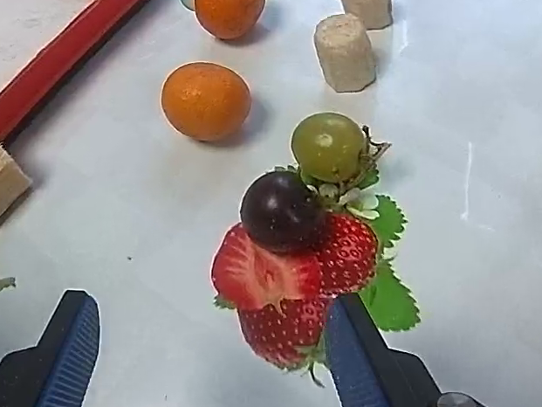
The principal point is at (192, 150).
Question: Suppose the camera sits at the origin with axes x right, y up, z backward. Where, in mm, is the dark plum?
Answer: [25, -17, -177]

